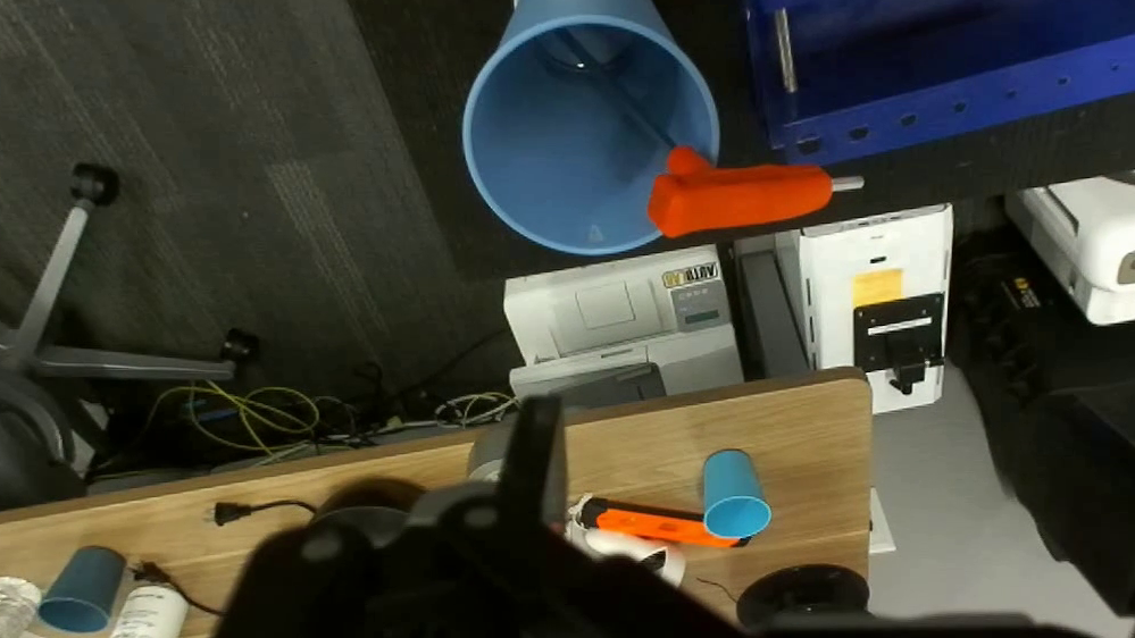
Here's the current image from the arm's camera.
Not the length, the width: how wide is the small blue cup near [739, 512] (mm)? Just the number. 63
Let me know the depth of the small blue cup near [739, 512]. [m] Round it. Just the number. 0.91
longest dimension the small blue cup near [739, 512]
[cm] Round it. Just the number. 10
